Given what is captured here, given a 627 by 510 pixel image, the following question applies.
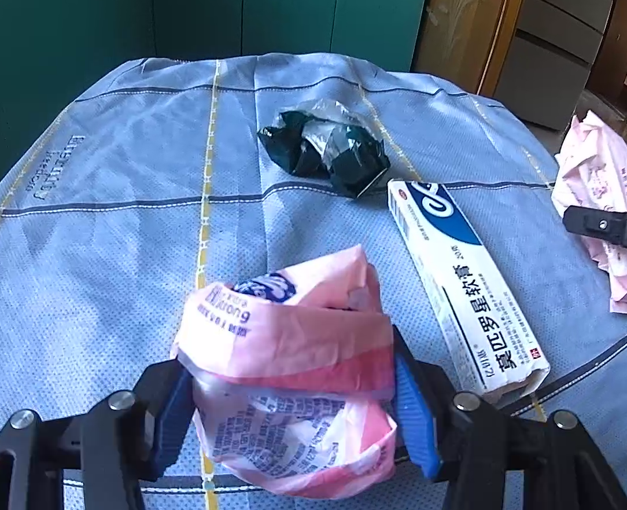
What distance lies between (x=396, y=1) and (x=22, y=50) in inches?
59.46

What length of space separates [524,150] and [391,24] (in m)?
1.467

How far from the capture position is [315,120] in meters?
0.208

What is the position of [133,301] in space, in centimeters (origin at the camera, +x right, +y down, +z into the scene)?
(-8.8, 2.4, 15.9)

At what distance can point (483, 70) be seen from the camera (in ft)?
3.377

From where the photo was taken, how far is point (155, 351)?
0.469ft

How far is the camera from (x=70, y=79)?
73.8cm

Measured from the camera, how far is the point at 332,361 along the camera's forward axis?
8.9 cm

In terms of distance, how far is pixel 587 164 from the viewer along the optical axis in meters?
0.170

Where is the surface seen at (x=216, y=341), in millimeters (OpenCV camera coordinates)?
(-24, 22, 85)

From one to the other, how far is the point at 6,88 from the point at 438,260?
84.7 centimetres

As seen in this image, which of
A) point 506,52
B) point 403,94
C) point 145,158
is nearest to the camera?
point 145,158

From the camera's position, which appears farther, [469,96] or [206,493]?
[469,96]

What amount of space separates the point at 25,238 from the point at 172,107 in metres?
0.181

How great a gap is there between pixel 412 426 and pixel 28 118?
927mm

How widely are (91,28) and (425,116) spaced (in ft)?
3.473

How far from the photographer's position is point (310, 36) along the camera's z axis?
1.440m

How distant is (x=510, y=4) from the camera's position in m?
0.835

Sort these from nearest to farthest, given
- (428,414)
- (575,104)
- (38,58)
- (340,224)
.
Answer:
(428,414), (340,224), (38,58), (575,104)

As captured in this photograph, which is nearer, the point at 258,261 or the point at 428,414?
the point at 428,414

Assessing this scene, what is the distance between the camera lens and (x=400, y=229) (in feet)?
0.668

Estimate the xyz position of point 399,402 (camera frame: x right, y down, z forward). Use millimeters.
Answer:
(24, 41, 91)

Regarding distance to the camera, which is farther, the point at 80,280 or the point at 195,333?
the point at 80,280
